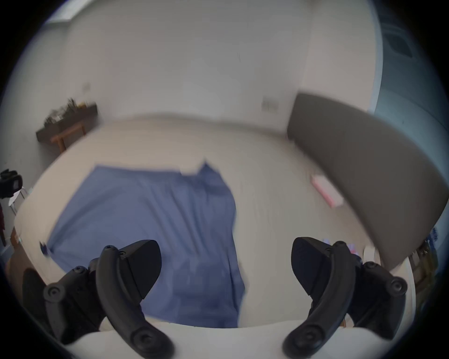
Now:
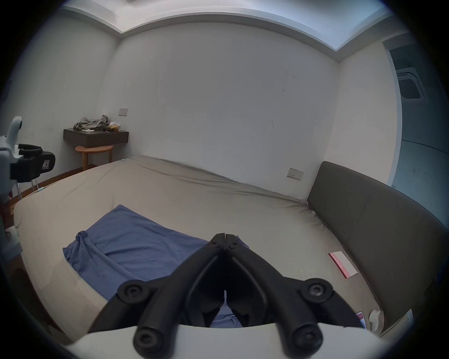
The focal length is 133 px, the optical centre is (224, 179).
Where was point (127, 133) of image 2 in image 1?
[95, 106]
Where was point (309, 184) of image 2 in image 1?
[287, 116]
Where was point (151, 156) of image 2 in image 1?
[122, 117]
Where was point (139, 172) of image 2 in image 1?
[111, 133]
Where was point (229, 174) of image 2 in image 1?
[201, 114]
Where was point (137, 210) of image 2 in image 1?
[111, 162]
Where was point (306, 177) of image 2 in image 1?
[283, 108]
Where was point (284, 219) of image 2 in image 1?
[259, 146]
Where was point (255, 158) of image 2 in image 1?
[225, 93]
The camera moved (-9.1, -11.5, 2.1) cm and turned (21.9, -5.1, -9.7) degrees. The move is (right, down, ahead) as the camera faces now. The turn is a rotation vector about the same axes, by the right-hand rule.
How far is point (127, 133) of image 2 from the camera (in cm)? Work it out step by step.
Same point in image 1: (95, 106)
Lens distortion: too large to triangulate
Depth: about 131.9 cm
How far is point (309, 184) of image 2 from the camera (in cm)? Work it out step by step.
Same point in image 1: (287, 116)
Lens distortion: too large to triangulate
Depth: about 128.9 cm
